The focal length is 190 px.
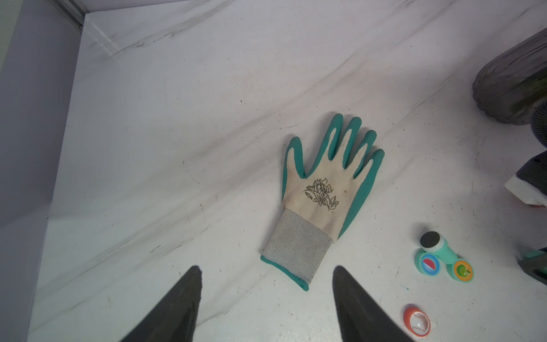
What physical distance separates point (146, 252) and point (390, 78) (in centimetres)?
44.5

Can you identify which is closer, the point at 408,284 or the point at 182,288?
the point at 182,288

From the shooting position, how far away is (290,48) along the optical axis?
33.5 centimetres

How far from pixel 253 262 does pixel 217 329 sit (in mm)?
85

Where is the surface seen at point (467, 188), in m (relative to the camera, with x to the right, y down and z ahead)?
(0.276, 0.026, 0.266)

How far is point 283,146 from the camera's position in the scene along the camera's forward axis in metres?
0.292

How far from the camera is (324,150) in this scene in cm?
26.5

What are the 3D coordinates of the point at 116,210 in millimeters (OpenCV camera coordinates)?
(-225, 58, 282)

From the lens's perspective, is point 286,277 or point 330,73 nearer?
point 286,277

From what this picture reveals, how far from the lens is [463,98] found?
0.298 metres

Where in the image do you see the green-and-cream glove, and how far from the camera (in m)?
(319, 189), 0.266 m

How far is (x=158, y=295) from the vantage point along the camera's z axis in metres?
0.252

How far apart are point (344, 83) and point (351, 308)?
0.312 metres

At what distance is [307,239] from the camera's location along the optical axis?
25.1 cm

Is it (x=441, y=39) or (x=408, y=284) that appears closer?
(x=408, y=284)

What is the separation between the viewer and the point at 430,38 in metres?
0.327

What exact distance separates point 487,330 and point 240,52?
19.48 inches

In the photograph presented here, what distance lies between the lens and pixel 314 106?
306 mm
